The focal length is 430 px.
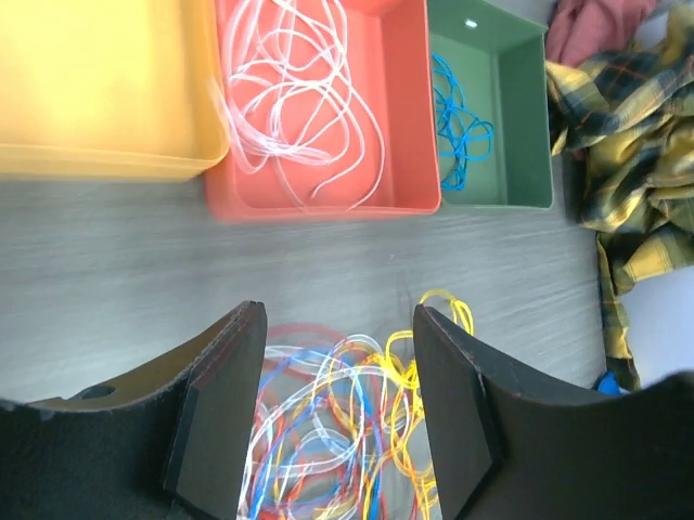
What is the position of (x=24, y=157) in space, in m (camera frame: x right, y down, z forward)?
(-0.156, -0.051, 0.203)

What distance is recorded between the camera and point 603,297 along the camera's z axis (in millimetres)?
640

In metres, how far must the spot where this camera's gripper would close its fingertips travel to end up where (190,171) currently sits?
0.17

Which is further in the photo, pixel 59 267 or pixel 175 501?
pixel 59 267

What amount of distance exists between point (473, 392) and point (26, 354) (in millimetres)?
265

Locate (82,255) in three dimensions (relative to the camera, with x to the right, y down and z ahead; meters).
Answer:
(-0.163, -0.004, 0.259)

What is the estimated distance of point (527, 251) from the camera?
53.6 cm

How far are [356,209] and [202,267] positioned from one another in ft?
0.38

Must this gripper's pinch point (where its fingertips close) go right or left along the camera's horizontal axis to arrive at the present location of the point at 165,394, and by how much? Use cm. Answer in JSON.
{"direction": "left", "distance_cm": 2.6}

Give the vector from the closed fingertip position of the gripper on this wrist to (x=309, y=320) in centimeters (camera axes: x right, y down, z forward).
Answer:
(-2.8, 2.9, 20.1)

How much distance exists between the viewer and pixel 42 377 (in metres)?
0.25

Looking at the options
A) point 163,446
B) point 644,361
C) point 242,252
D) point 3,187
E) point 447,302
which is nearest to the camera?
point 163,446

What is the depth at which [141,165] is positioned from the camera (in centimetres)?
23.6

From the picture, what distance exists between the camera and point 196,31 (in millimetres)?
275

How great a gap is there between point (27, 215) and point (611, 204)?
60.5 cm

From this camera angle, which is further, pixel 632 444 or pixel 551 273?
pixel 551 273

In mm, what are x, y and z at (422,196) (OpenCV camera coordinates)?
(65, -57, 372)

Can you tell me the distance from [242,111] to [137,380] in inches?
10.99

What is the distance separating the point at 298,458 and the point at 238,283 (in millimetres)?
148

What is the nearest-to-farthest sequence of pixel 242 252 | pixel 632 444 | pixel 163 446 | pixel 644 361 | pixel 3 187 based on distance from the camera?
pixel 632 444
pixel 163 446
pixel 3 187
pixel 242 252
pixel 644 361

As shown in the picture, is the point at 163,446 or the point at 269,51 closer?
the point at 163,446

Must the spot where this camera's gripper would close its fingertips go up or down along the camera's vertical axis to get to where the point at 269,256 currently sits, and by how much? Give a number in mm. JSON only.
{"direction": "up", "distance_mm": 23}

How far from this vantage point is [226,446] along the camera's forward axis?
0.324 ft

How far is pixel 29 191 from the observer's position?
0.24 metres

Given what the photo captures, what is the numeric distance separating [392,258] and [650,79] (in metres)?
0.34

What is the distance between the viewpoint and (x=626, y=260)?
60.6 cm

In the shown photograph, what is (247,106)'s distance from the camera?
0.32 meters
